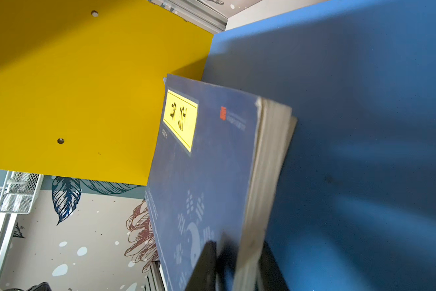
### How much further along its pointing direction must the tool tip go to reach the level of the blue board at <417, 134>?
1.1 centimeters

### Aligning with the blue board at <417, 134>. Lateral correction? Vertical correction?
right: 6.9 centimeters / up: 4.6 centimeters

